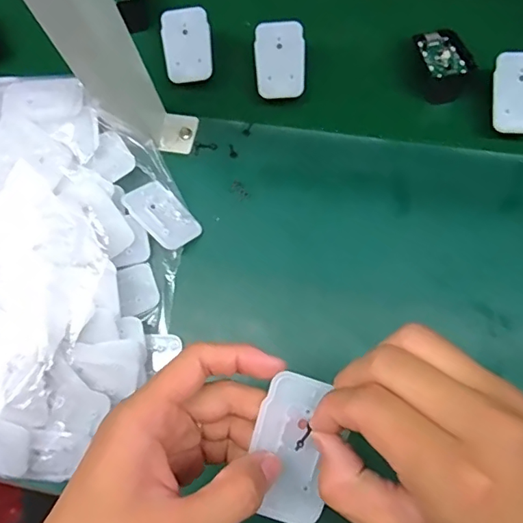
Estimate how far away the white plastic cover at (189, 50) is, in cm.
47.6
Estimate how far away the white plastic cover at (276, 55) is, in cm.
46.2
